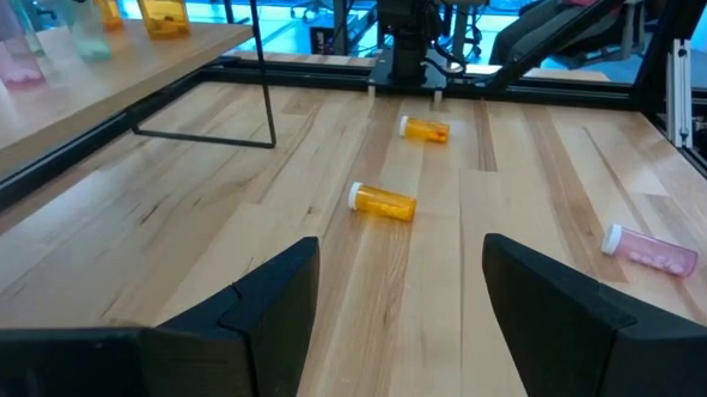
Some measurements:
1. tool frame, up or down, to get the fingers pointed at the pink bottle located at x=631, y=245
down
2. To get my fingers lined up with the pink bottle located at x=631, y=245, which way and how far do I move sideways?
right by 21.3 cm
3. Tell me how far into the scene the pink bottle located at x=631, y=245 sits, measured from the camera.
32.3 cm
